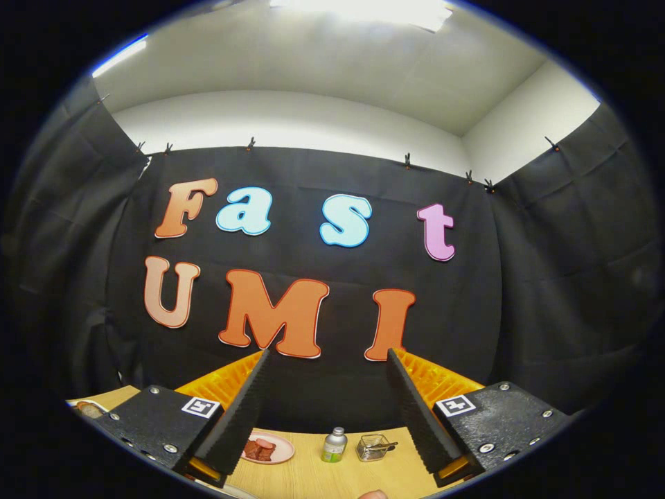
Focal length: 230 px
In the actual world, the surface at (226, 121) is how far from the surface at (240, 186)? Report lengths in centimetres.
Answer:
120.0
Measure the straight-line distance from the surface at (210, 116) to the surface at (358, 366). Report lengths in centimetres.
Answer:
232.1
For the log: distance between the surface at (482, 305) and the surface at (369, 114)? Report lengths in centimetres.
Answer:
210.7
